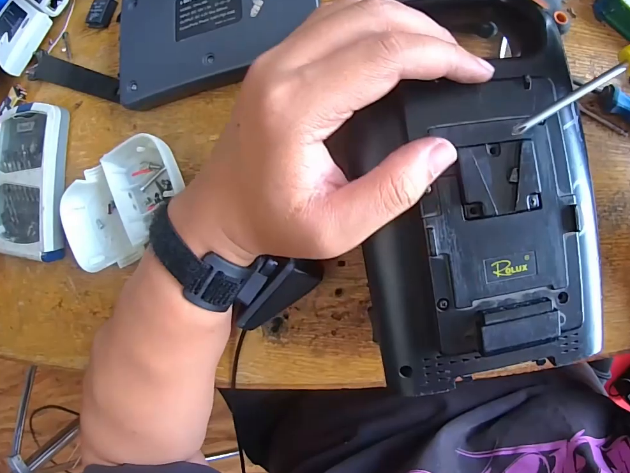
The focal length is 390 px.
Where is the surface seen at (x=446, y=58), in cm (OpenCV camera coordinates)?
(5.3, -7.6, 14.7)

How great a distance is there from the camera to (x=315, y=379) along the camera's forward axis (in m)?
0.297

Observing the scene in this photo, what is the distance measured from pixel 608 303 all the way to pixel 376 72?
0.270 m

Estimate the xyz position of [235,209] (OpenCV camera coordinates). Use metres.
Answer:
(-0.039, -0.013, 0.192)

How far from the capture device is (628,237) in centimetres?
24.1

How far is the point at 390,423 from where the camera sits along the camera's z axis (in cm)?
31.4

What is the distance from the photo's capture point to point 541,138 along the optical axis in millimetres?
166

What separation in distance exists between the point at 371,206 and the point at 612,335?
26.4 cm

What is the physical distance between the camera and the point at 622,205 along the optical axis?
0.239 meters

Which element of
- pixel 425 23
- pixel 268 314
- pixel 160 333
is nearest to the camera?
pixel 425 23

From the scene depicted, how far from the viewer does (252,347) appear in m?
0.303

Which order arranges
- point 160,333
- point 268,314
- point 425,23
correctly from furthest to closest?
point 268,314
point 160,333
point 425,23

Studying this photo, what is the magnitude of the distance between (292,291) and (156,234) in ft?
0.309

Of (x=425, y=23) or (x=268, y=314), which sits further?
(x=268, y=314)

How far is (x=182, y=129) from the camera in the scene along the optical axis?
11.50 inches

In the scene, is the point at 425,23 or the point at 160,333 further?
the point at 160,333

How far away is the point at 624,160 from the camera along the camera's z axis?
23.5 cm

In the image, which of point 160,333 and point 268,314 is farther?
point 268,314

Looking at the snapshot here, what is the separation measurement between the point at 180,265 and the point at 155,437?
135 mm

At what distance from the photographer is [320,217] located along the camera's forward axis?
0.556 feet

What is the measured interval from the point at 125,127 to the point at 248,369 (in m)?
0.227

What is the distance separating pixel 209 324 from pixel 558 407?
0.287 metres

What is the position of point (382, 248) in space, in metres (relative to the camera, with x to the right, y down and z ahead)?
(0.038, 0.007, 0.217)
